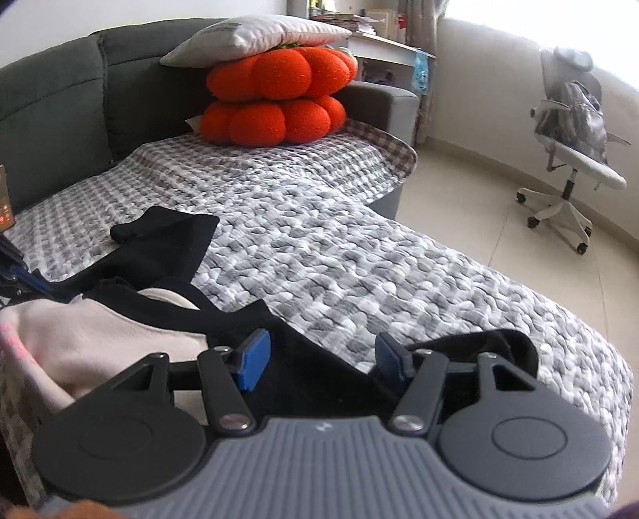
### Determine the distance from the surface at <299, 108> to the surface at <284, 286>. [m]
0.477 m

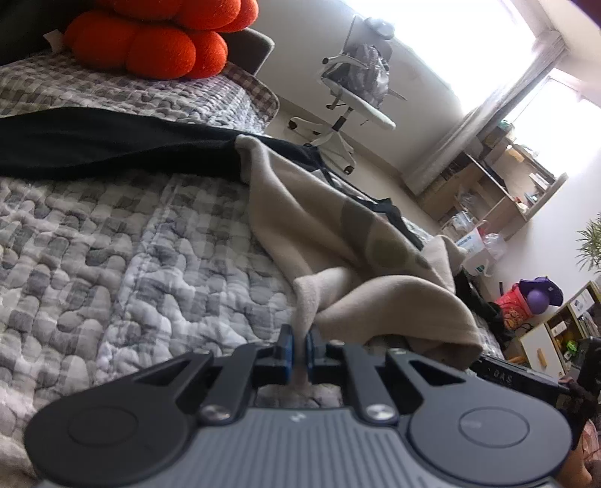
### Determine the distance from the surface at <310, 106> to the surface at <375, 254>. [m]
2.129 m

